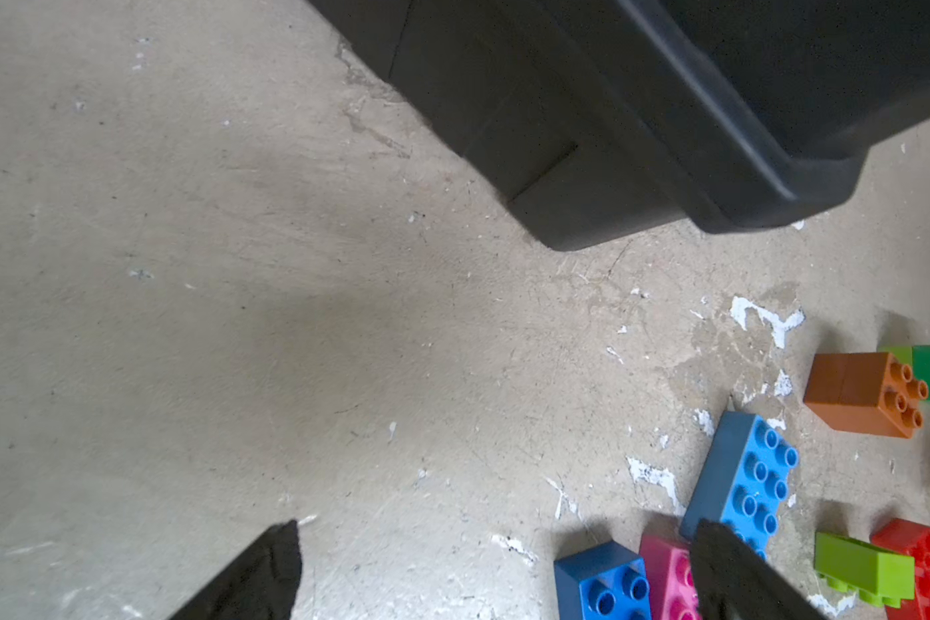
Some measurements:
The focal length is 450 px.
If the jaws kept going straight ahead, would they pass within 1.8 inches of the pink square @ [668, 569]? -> no
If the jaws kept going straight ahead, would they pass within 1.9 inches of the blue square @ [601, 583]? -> no
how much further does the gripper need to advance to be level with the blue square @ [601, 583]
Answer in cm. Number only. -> 4.6
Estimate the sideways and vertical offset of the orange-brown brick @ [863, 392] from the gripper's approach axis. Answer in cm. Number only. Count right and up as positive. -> [+19.1, -6.1]
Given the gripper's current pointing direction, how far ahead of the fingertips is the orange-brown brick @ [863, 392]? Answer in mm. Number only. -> 128
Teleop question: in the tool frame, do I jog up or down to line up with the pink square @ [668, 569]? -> down
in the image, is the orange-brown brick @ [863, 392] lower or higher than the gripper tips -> higher
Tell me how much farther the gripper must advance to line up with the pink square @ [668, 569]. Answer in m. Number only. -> 0.056
